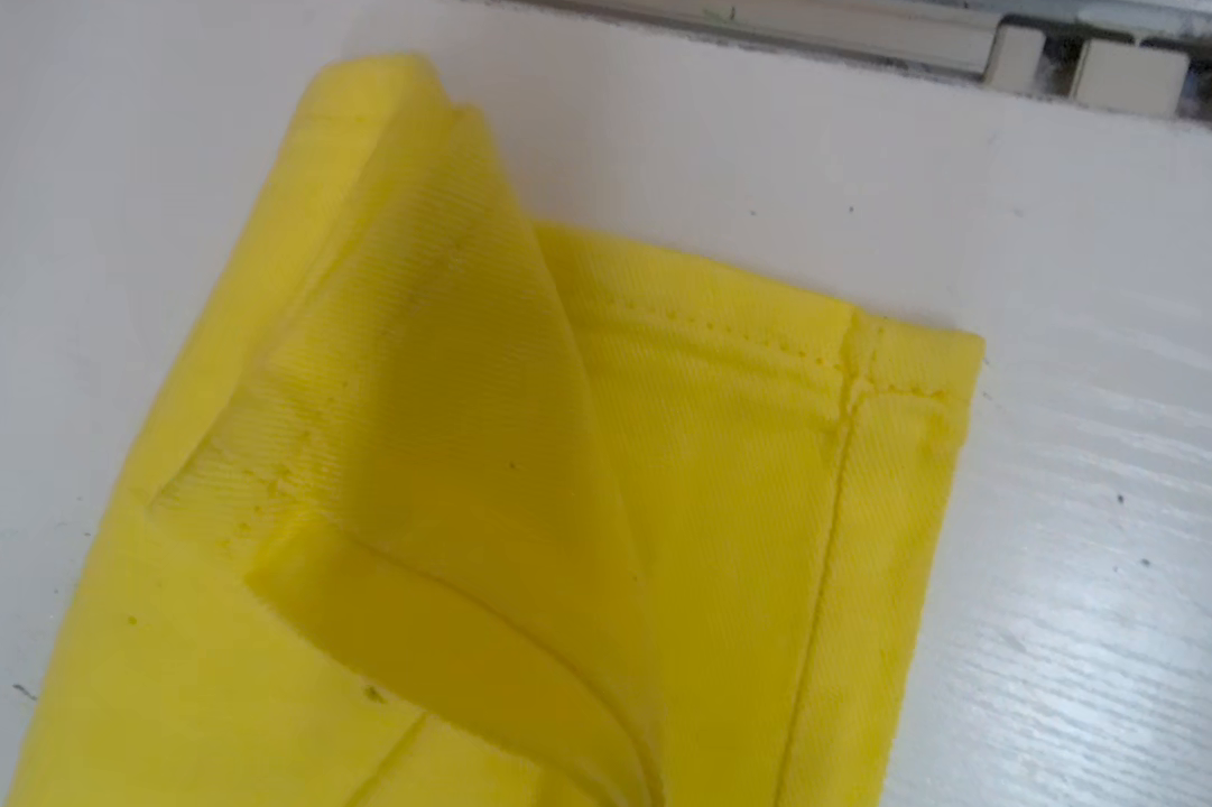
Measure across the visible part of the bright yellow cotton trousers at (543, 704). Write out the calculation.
Actual span ≈ 20.2 cm
Opposite edges: (84, 571), (875, 800)
Apparent span = √((875 - 84)² + (800 - 571)²) = 823 px
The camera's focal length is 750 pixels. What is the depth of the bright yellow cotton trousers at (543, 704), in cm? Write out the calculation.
Depth = focal length · actual span / apparent span = 750 · 20.2 / 823 = 18.4 cm
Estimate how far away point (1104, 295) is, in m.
0.156
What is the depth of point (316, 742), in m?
0.178
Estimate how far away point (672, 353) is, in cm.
16.9
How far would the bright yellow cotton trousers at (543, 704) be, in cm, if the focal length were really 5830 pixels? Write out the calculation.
Depth = focal length · actual span / apparent span = 5830 · 20.2 / 823 = 143.1 cm
